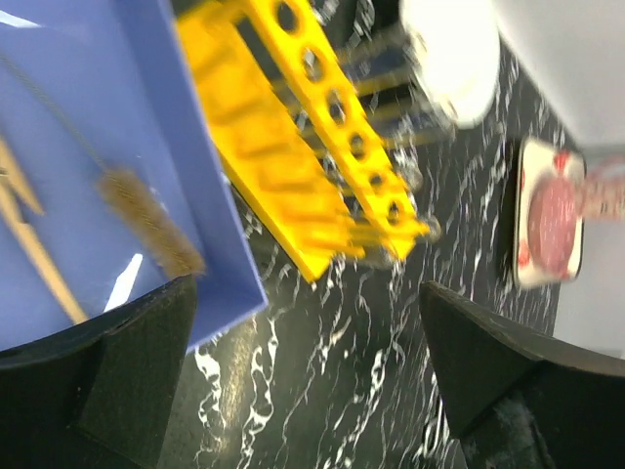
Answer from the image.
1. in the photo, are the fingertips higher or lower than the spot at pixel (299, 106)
lower
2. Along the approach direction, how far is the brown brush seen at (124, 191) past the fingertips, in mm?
about 102 mm
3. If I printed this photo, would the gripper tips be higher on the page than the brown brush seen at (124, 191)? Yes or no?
no
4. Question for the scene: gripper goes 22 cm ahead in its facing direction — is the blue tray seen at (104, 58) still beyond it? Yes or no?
no
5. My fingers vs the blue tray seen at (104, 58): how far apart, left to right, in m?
left: 0.134 m
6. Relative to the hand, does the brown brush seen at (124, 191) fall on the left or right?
left
